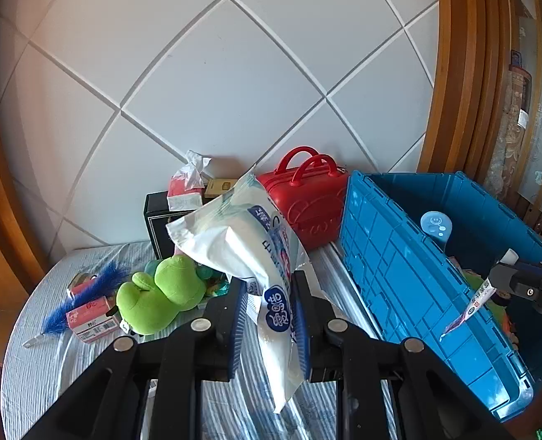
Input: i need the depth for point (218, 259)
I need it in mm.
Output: The depth is 92 millimeters.
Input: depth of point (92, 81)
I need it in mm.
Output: Estimated at 471 millimeters.
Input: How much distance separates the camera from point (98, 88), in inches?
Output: Maybe 19.3 inches.
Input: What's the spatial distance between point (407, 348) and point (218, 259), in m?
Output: 0.073 meters or so.
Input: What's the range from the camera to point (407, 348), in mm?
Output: Estimated at 64 millimeters.
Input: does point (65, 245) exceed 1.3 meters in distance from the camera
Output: Nope
